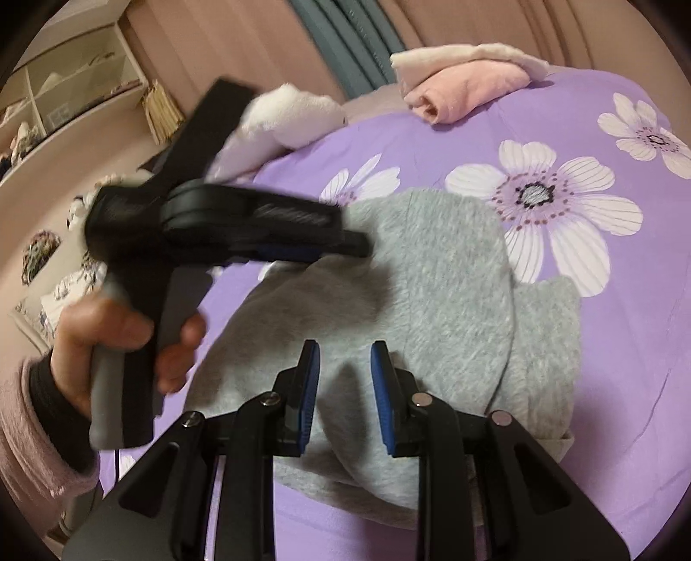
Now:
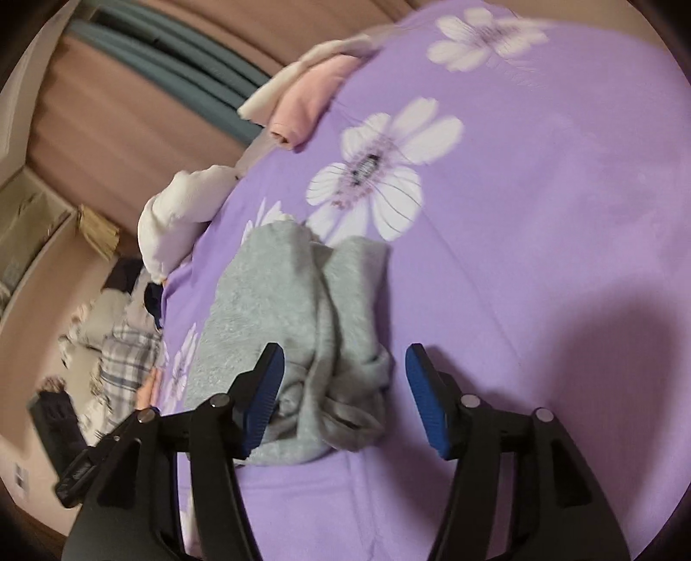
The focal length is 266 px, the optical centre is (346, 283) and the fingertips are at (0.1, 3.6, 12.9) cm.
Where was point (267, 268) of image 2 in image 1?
[450, 251]
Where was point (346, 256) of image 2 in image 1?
[560, 294]
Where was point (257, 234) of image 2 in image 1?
[435, 201]
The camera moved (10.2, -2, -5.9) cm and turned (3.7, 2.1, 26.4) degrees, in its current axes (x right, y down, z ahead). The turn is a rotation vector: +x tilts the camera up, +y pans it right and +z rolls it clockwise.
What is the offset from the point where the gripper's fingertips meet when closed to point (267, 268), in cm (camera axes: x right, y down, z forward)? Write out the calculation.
Match in image 1: (450, 251)
Lens distortion: small
Corrected for the turn = (450, 251) rotated by (-3.7, -2.1, -26.4) degrees = (418, 228)
Parallax in x = 418 - 267 = 151 px
Pixels from centre = 418 - 346 = 72 px
Depth = (focal length * move right - pixels from centre * move ahead) / parallax = (266 * 10.2 - 72 * (-5.9)) / 151 = (2713.2 - (-424.8)) / 151 = 3138 / 151 = 20.8 cm
Right of the camera ≈ -6.4 cm
Down from the camera ≈ -1.2 cm
Offset = (right, down, depth) - fingertips = (-6.4, -1.2, 20.8) - (0.1, 3.6, 12.9) = (-6.5, -4.8, 7.9) cm
Between the fingers? no
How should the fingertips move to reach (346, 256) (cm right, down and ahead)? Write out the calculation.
Match in image 1: (560, 294)
Lens distortion: too large to triangulate
Depth ≈ 17.2 cm
Right of the camera = (x - centre x) * depth / focal length = (346 - 346) * 17.2 / 266 = 0.0 cm
Down from the camera = (y - centre y) * depth / focal length = (256 - 283) * 17.2 / 266 = -1.7 cm
Offset = (right, down, depth) - fingertips = (0.0, -1.7, 17.2) - (0.1, 3.6, 12.9) = (-0.1, -5.3, 4.3) cm
Between the fingers? no
